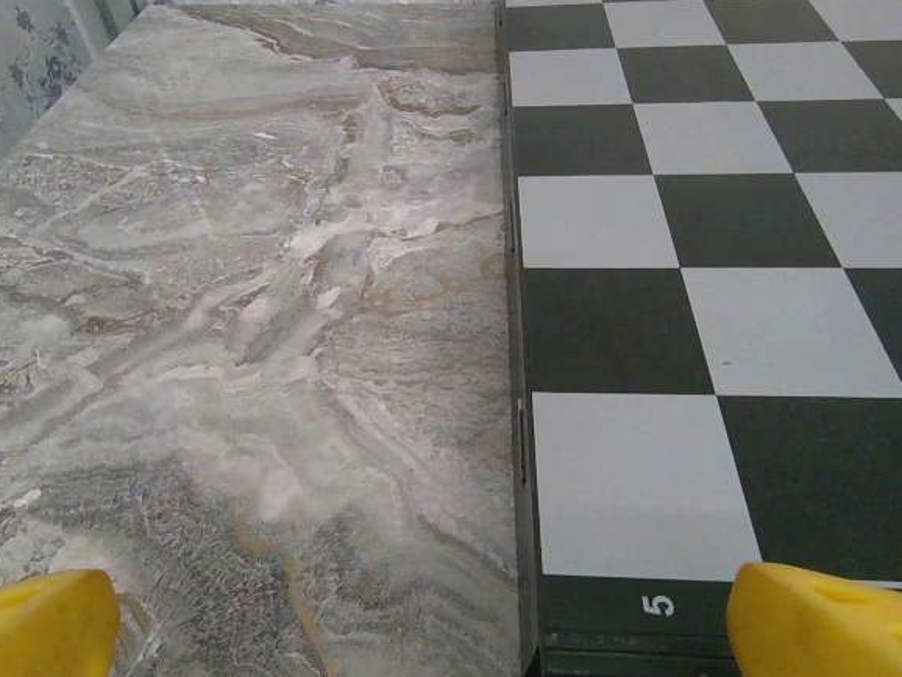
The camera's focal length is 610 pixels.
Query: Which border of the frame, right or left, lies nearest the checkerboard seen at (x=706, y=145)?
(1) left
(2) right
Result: (2)
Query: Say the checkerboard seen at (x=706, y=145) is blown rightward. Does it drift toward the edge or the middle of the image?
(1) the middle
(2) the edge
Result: (2)
